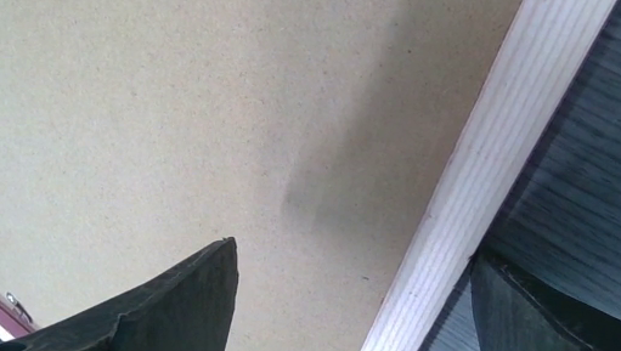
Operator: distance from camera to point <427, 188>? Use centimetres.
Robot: Approx. 14.2cm
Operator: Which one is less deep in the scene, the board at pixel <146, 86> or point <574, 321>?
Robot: Point <574, 321>
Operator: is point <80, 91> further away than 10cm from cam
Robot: Yes
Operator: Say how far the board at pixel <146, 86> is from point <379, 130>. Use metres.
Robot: Approx. 0.091m
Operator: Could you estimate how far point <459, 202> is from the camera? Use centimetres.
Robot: Approx. 13.2cm
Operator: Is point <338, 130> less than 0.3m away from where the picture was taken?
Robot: Yes
